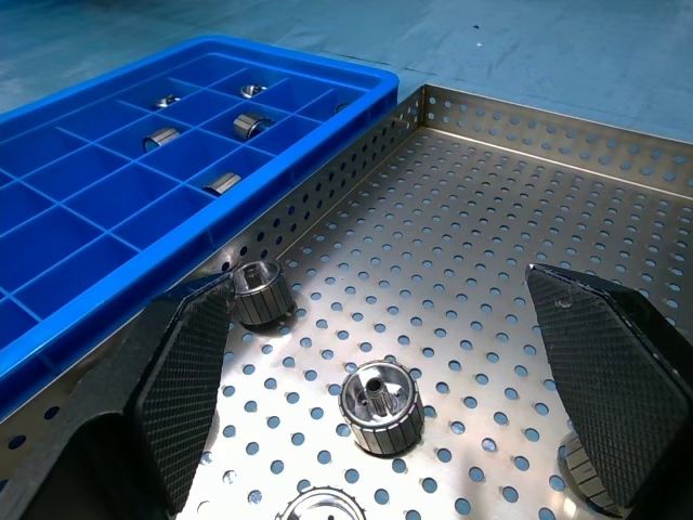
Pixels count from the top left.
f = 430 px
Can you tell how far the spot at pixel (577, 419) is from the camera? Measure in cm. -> approx. 8.1 cm
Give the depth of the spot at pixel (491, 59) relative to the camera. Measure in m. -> approx. 0.520 m
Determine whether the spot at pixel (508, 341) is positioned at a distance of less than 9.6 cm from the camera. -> no
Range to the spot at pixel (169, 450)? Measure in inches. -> approx. 2.6 in
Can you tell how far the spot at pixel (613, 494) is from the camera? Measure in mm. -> approx. 70 mm
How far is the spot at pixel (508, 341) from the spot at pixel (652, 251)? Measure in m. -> approx. 0.129 m
